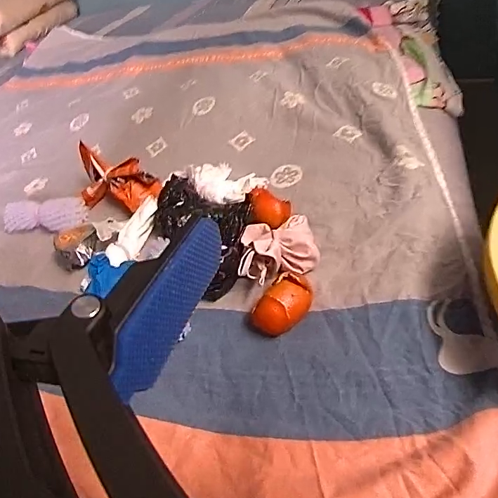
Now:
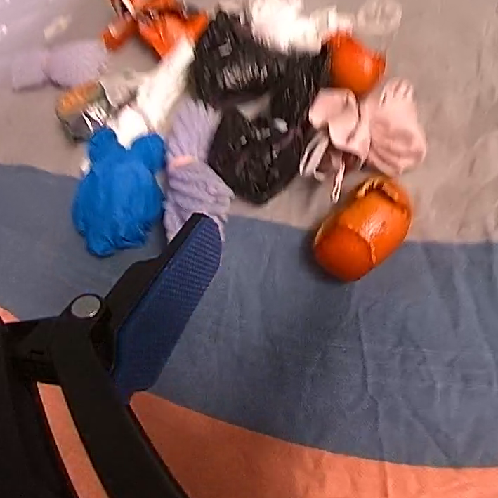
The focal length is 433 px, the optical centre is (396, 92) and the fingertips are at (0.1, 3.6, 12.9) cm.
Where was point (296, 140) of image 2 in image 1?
[234, 254]
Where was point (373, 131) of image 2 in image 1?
[282, 244]
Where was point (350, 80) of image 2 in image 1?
[266, 218]
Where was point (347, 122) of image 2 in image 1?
[265, 240]
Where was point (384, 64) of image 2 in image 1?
[290, 207]
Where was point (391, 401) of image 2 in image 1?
[311, 404]
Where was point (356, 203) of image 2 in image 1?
[275, 286]
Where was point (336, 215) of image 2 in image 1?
[263, 294]
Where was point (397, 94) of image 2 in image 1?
[297, 222]
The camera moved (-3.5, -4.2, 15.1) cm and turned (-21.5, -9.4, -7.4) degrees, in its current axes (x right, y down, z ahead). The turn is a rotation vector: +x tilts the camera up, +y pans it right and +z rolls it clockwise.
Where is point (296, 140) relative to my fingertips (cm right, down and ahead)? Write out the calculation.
Same point in image 1: (234, 254)
Lens distortion: too large to triangulate
Depth ≈ 25.0 cm
Right of the camera ≈ -5.9 cm
Down from the camera ≈ 2.9 cm
From the fingertips = (right, down, depth) - fingertips = (-5.9, 2.9, 25.0) - (0.1, 3.6, 12.9) = (-6.0, -0.7, 12.1) cm
If I closed now, would that point be between the fingertips? no
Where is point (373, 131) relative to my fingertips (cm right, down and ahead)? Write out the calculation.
Same point in image 1: (282, 244)
Lens distortion: too large to triangulate
Depth ≈ 25.3 cm
Right of the camera = (x - centre x) × depth / focal length = (373 - 396) × 25.3 / 433 = -1.3 cm
Down from the camera = (y - centre y) × depth / focal length = (131 - 92) × 25.3 / 433 = 2.3 cm
From the fingertips = (right, down, depth) - fingertips = (-1.3, 2.3, 25.3) - (0.1, 3.6, 12.9) = (-1.4, -1.3, 12.4) cm
If I closed now, would that point be between the fingertips? no
